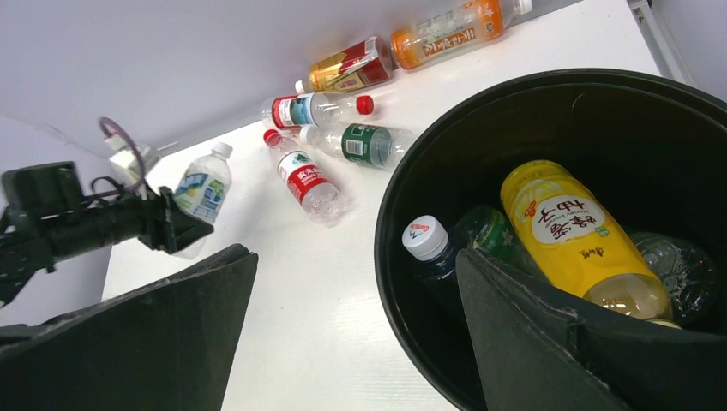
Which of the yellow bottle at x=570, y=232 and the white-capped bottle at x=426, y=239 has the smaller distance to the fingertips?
the white-capped bottle
